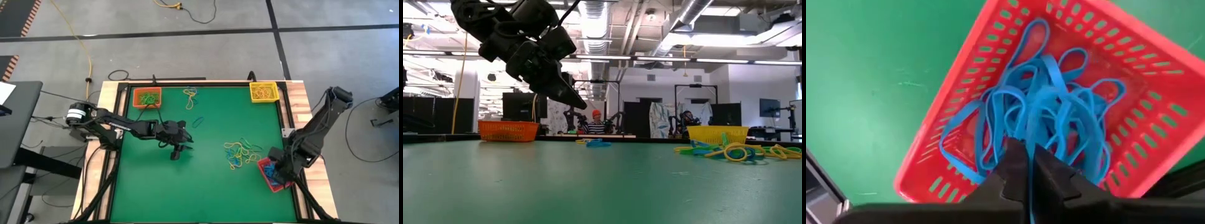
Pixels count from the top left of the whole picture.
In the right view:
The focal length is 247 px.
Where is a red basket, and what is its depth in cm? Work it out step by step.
Pixel: (1182, 102)
Endpoints: (952, 66), (1155, 182)
Size in the image = √((1155 − 952)² + (182 − 66)²) = 234 px
Actual size ≈ 11.5 cm
Depth = focal length × actual size ÷ size in the image = 247 × 11.5 ÷ 234 = 12.1 cm
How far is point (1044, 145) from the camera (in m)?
0.15
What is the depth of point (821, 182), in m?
0.25
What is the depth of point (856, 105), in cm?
21.7
